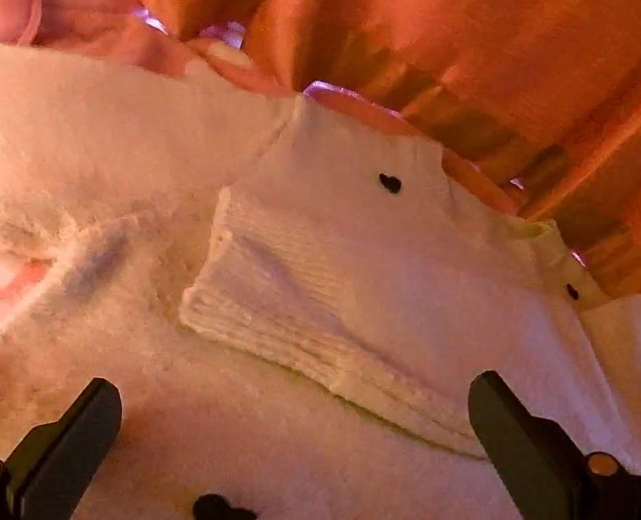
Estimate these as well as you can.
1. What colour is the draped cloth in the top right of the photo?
The draped cloth in the top right is orange.
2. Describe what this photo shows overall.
A pale, soft knitted garment with dark hearts and a ribbed edge fills most of the view. Orange cloth hangs behind it, with small bright purple gaps showing along its lower edge. Two dark gripper fingers reach in from the bottom corners.
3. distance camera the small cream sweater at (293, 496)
Looks like 142 millimeters.
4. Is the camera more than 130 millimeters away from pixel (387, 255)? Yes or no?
Yes.
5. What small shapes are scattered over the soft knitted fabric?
The fabric has small dark heart shapes on it.
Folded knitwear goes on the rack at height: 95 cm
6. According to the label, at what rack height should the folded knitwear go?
The folded knitwear should go at a rack height of 95 cm.
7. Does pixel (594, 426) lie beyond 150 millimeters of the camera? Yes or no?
Yes.
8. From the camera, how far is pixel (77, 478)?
Maybe 75 millimeters.
